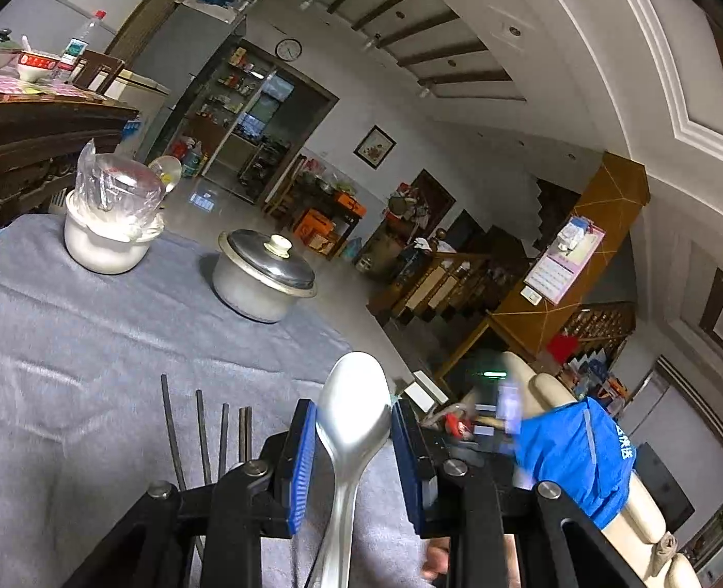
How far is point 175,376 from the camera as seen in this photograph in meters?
0.325

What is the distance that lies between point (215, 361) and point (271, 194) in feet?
14.562

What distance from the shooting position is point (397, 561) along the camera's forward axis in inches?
11.06

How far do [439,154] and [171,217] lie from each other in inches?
169.14

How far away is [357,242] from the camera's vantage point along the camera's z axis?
16.969 feet

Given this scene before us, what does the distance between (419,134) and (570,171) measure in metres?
2.461

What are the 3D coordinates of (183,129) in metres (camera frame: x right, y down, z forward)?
(-2.077, -2.033, 2.982)

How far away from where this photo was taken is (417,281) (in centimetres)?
338.2

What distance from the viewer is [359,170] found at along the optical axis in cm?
467.3

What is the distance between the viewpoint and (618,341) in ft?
11.321

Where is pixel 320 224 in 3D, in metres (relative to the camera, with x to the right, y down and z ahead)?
(-0.563, -0.972, 4.328)

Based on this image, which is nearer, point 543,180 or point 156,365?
point 156,365

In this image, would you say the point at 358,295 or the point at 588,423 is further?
the point at 358,295

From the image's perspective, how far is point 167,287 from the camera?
0.460 m

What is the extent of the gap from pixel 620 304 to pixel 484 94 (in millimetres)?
2935

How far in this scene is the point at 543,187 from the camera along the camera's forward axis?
4494mm

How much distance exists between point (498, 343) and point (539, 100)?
88.73 inches

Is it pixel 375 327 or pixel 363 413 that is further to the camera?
pixel 375 327

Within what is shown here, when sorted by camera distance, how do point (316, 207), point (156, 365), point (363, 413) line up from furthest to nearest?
point (316, 207)
point (156, 365)
point (363, 413)

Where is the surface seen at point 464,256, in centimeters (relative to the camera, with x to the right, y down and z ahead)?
(115.8, -43.8, 345.7)

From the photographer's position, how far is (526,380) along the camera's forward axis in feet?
5.480

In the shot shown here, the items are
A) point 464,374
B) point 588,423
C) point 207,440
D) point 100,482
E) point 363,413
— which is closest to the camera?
point 363,413

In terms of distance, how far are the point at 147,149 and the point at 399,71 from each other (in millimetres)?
3227
